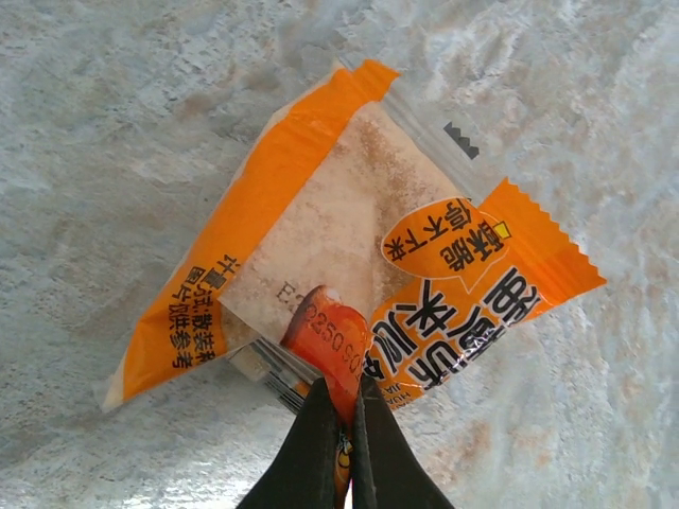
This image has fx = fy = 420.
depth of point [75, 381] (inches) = 3.5
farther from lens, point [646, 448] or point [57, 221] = point [646, 448]
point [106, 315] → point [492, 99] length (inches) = 4.9
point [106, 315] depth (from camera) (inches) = 3.6
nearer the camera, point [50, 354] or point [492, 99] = point [50, 354]
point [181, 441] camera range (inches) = 3.9
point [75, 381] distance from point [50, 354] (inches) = 0.3
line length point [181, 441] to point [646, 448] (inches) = 7.4
